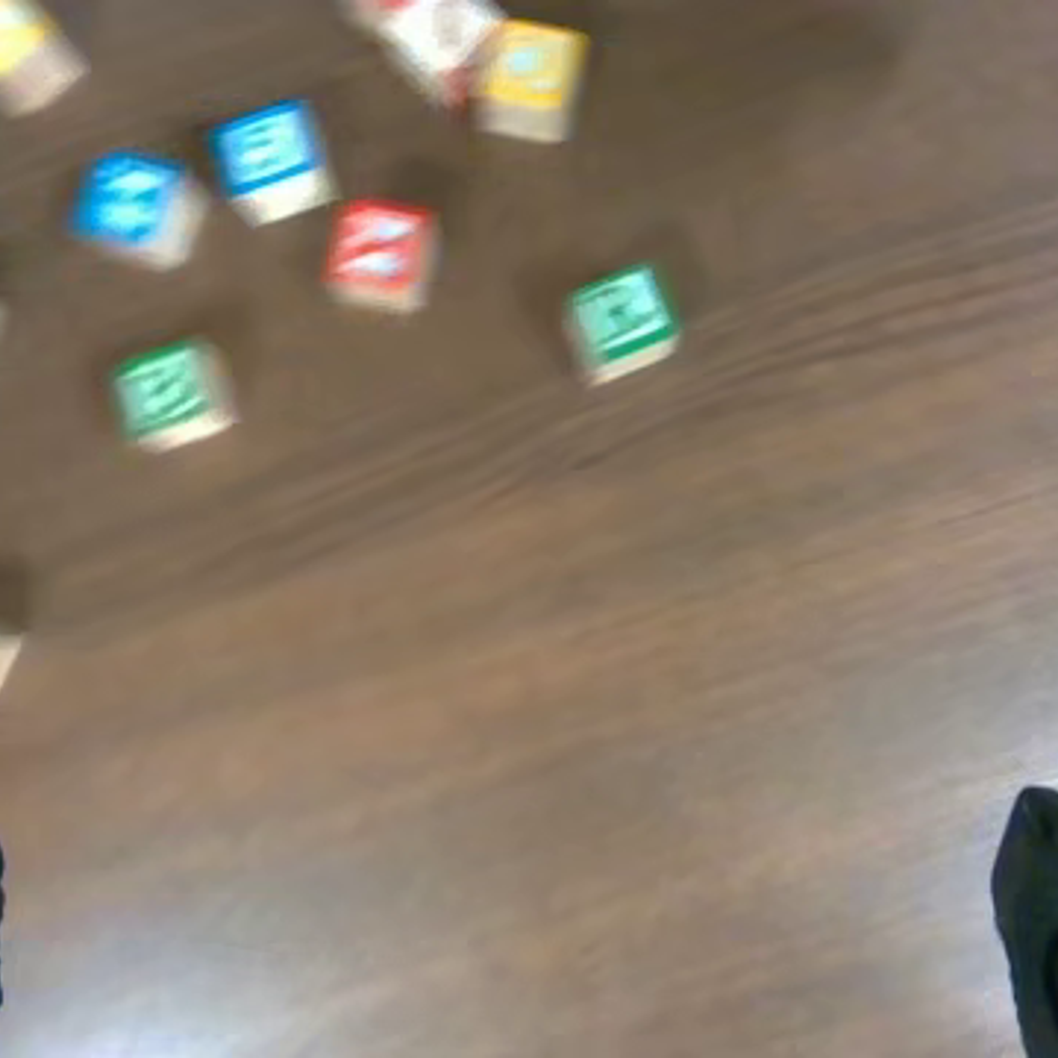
(1) If this photo were mirrored horizontally, which would appear on the right, the blue-faced cube at (268,145) or the yellow-faced cube at (536,69)?
Solution: the blue-faced cube
(2) Would a robot that believes the blue-faced cube at (268,145) is further left than the yellow-faced cube at (536,69) in this view be mistaken?
Solution: no
